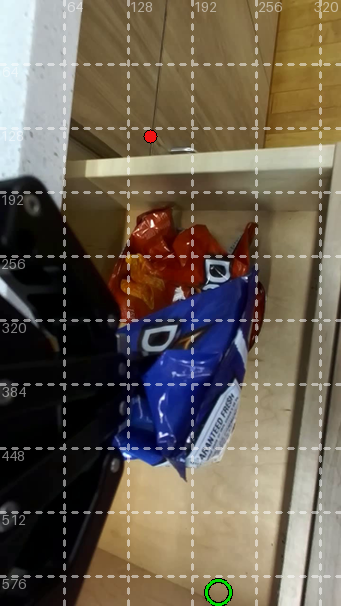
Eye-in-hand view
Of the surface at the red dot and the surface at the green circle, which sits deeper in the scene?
The surface at the red dot
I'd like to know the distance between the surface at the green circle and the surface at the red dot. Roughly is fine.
443 mm
